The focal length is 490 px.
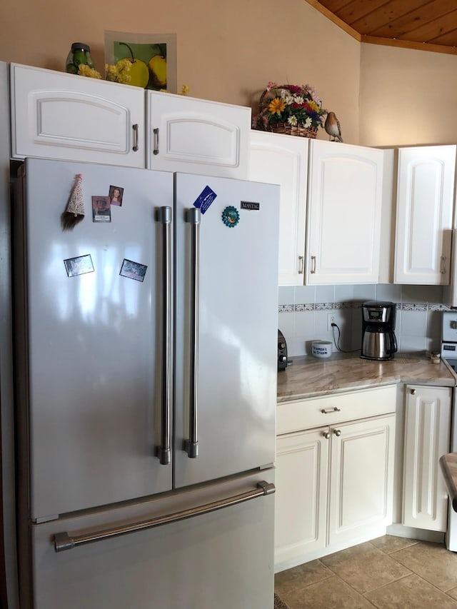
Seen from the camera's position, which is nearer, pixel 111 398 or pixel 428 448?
pixel 111 398

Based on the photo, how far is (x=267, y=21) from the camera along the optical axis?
2721 millimetres

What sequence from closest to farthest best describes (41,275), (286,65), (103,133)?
(41,275), (103,133), (286,65)

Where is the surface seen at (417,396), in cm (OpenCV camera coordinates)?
(98, 48, 255)

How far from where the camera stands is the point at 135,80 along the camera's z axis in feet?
6.42

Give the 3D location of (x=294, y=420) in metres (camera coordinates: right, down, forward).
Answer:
(0.30, 0.54, 2.27)

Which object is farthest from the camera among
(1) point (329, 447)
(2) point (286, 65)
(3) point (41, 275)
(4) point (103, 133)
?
(2) point (286, 65)

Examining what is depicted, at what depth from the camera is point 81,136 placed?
1.74m

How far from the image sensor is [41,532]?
148 centimetres

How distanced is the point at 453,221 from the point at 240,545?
2038mm

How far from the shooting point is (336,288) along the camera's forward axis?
10.2 feet

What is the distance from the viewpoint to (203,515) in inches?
68.6

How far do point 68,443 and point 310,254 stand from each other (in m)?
1.54

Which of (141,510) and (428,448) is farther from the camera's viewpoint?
(428,448)

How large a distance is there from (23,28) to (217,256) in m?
1.30

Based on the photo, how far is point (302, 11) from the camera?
2834mm

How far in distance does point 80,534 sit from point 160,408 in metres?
0.45

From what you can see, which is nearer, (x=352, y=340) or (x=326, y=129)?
(x=326, y=129)

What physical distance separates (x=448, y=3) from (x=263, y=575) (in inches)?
116

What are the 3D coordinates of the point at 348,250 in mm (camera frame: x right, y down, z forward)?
(646, -289, 2664)

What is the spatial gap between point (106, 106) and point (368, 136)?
195cm

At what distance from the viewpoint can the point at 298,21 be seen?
2824 millimetres

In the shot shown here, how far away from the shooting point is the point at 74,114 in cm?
172
